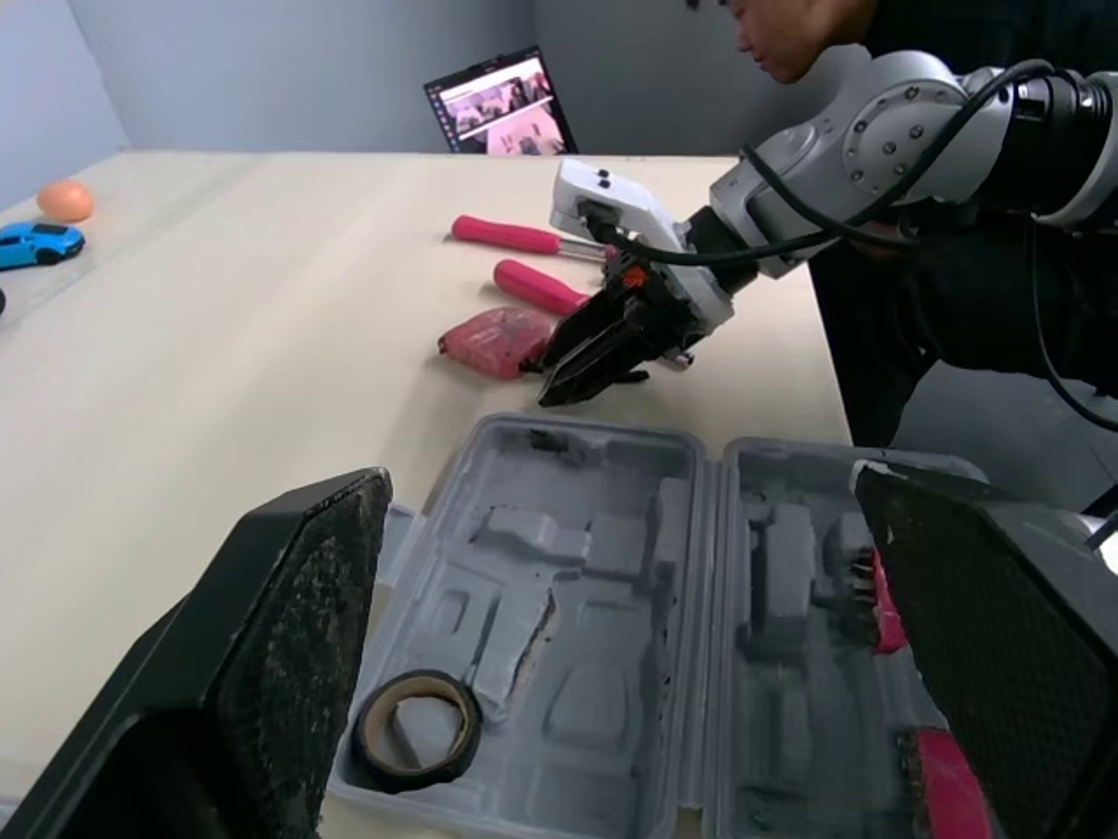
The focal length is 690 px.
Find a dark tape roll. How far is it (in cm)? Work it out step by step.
Position in the image: (421, 682)
Opposite edges: (416, 672), (416, 789)
Apparent span = 789 - 672 = 117 px
Actual span ~ 3.8 cm
Depth = focal length * actual span / apparent span = 690 * 3.8 / 117 = 22.4 cm
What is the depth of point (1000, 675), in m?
0.070
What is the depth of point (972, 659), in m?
0.075
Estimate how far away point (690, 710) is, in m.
0.228
